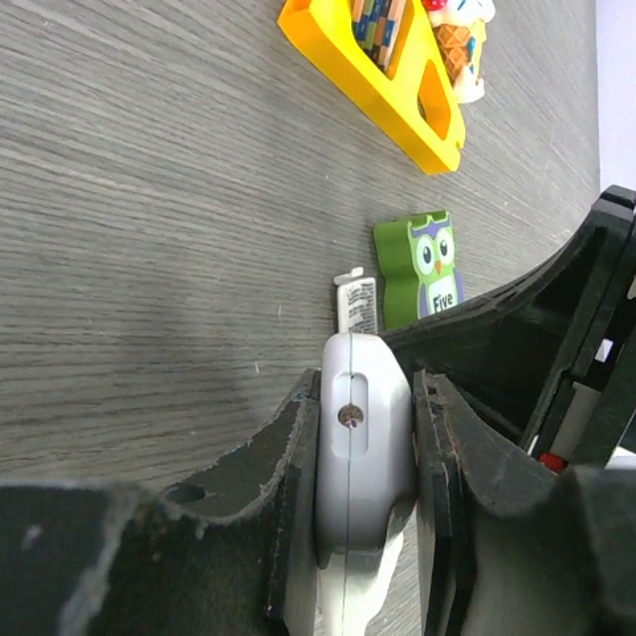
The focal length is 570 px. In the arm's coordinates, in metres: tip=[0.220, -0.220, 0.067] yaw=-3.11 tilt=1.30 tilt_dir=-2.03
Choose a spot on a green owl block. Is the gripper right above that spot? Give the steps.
Green owl block: at (415, 245)
Where the gripper would land: (215, 391)
Offset right in the picture ≈ 0.094 m
Offset up in the picture ≈ 0.067 m
Picture right, in the arm's axes = (cos(yaw), sin(yaw)) = (cos(-3.11), sin(-3.11)) = (-1.000, -0.032)
Picture up, in the arm's axes = (-sin(yaw), cos(yaw)) = (0.032, -1.000)
Move = offset right × picture right + offset up × picture up = 0.094 × (-1.000, -0.032) + 0.067 × (0.032, -1.000) = (-0.092, -0.070) m
New position = tip + move = (0.220, -0.220) + (-0.092, -0.070) = (0.128, -0.290) m
Length of the move = √((-0.092)² + (-0.070)²) = 0.116 m
Lined up (within 0.02 m)? 0.116 ≥ 0.02, so no
